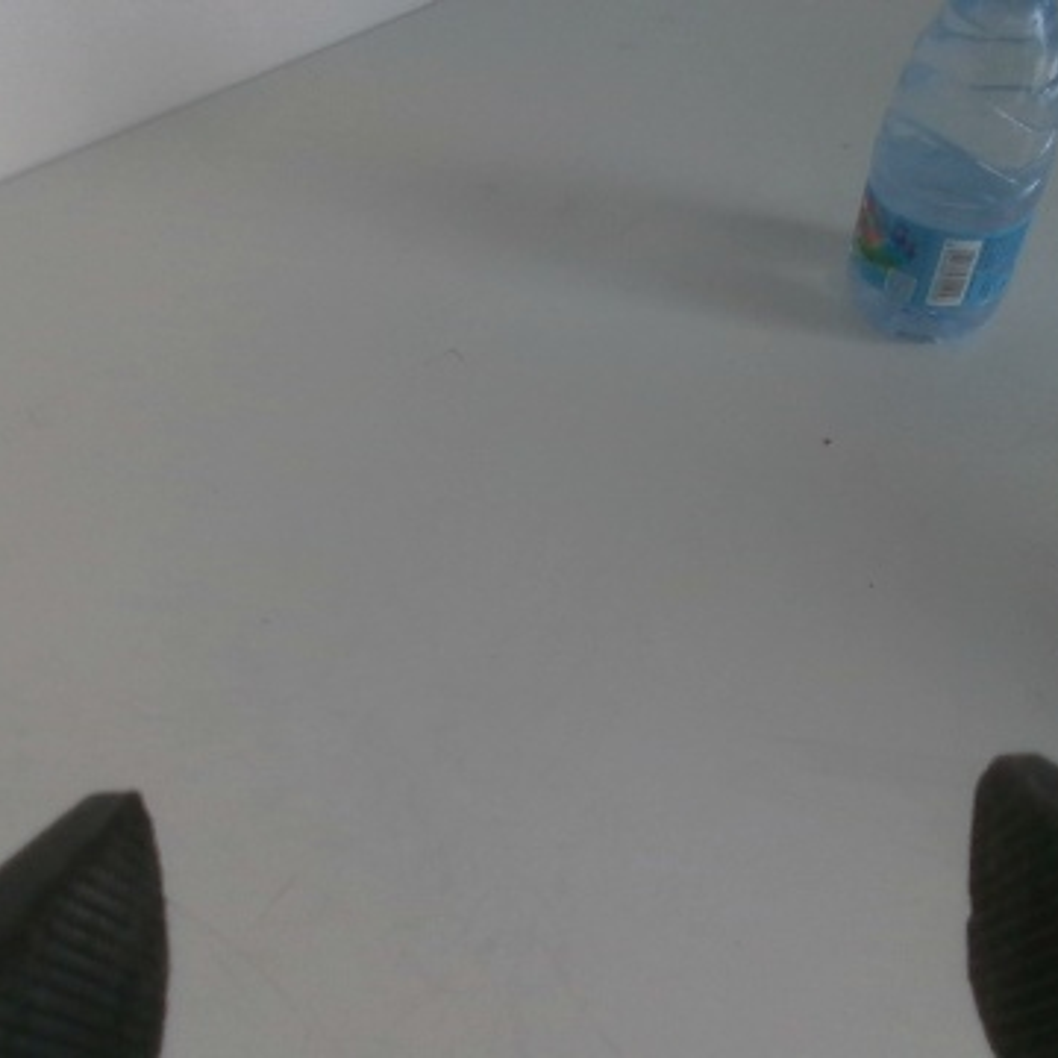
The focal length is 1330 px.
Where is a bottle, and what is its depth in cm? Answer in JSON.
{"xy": [980, 104], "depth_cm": 46.7}
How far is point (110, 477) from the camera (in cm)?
50.4
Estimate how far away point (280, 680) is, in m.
0.450
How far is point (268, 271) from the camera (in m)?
0.576
